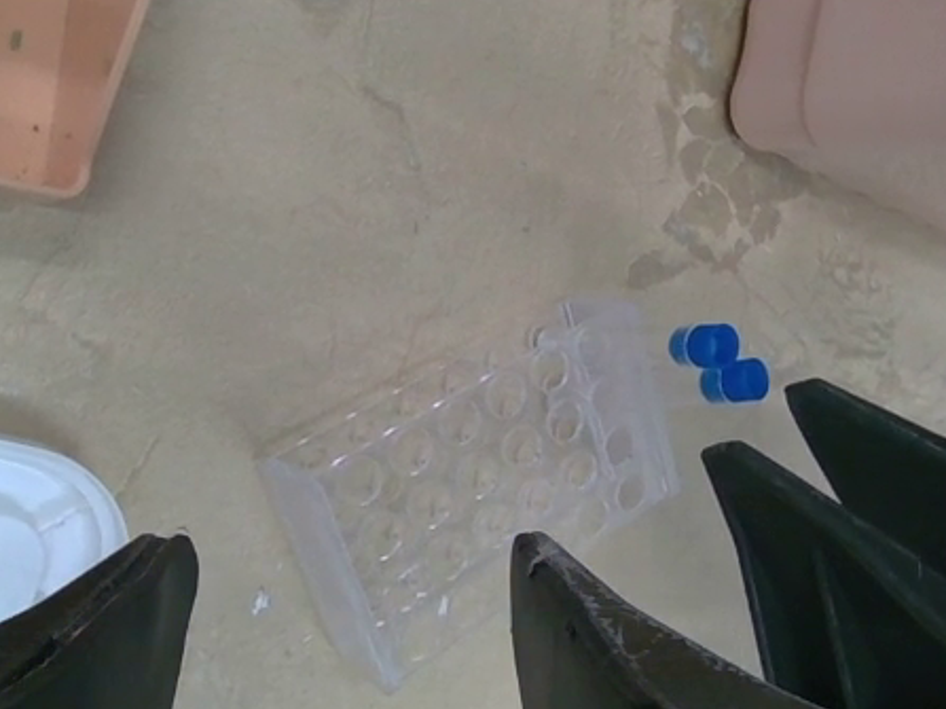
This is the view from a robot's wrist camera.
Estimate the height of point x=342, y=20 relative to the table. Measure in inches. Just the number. 0.0
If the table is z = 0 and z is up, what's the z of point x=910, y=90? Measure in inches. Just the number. 3.3
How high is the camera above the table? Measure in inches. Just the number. 10.2
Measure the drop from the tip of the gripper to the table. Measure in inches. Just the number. 5.2
